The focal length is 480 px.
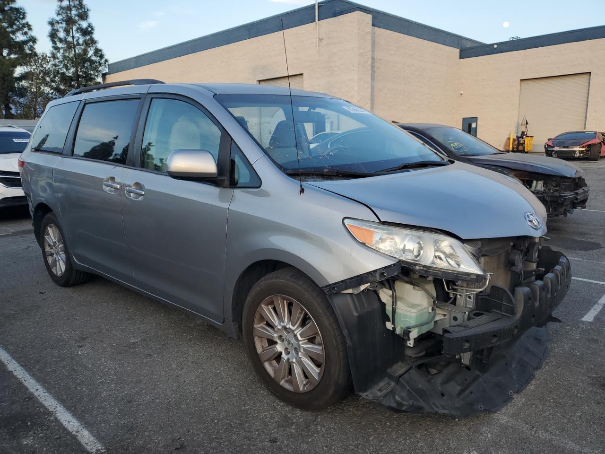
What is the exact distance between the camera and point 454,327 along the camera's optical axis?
2.44m

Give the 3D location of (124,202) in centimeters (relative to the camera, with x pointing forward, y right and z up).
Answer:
(374, -138, 19)

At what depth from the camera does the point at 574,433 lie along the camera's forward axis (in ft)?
8.36

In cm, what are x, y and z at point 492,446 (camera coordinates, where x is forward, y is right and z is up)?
(246, 97, -112)

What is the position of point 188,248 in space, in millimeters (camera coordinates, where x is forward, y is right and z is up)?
(3256, -769, -142)

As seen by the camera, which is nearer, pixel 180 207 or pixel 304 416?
pixel 304 416

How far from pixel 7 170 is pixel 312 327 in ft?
28.7

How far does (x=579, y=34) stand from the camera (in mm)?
24344

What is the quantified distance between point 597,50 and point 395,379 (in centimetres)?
2745

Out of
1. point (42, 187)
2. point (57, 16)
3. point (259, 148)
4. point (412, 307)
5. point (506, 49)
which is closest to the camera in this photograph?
point (412, 307)

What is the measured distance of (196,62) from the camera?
27797 millimetres

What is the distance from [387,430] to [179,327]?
2.06m

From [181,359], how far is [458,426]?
192 centimetres

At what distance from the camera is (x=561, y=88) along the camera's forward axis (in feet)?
83.9

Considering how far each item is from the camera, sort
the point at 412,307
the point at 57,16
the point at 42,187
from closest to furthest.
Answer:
1. the point at 412,307
2. the point at 42,187
3. the point at 57,16

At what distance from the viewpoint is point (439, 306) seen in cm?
254

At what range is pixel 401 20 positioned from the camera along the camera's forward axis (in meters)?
23.2

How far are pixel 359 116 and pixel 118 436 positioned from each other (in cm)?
286

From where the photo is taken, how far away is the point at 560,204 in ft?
22.9

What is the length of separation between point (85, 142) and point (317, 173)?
103 inches

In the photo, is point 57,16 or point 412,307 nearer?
point 412,307

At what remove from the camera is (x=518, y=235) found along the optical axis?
2.67m

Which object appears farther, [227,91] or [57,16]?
[57,16]
